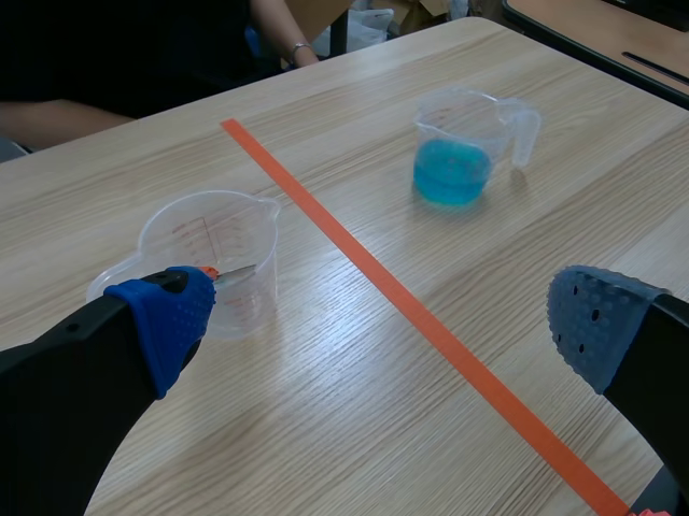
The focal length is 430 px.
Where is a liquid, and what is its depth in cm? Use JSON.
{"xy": [450, 169], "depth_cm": 39.9}
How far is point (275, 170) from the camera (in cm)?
46.1
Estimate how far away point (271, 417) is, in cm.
29.7
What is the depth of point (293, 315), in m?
0.35
